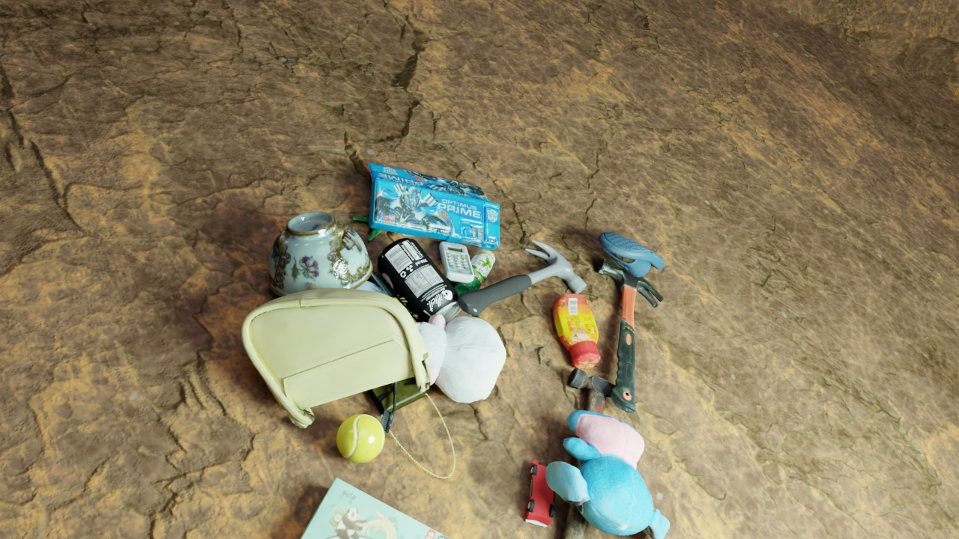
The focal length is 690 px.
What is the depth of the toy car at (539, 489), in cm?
100.5
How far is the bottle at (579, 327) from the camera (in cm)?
120.1
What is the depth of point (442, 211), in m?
1.24
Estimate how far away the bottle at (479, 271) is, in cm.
120.8
